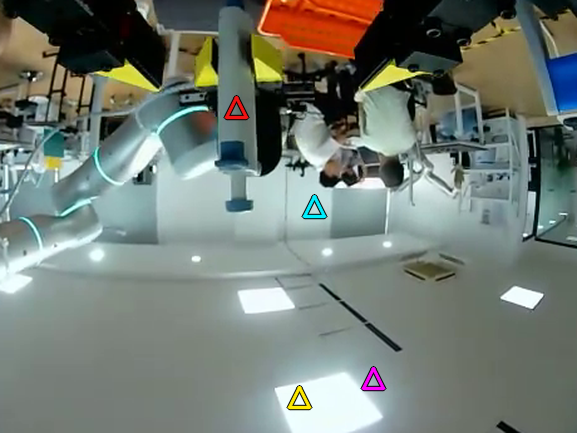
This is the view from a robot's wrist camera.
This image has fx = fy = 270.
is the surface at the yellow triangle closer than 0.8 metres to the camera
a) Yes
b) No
b
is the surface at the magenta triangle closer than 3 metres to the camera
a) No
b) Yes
b
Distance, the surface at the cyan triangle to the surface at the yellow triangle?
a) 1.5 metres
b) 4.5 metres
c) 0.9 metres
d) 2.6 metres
b
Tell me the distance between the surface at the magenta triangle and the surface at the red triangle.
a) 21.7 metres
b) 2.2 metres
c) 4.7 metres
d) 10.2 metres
b
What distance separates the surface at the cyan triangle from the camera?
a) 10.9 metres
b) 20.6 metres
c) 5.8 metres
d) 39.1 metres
c
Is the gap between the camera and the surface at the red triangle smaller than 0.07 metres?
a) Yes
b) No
b
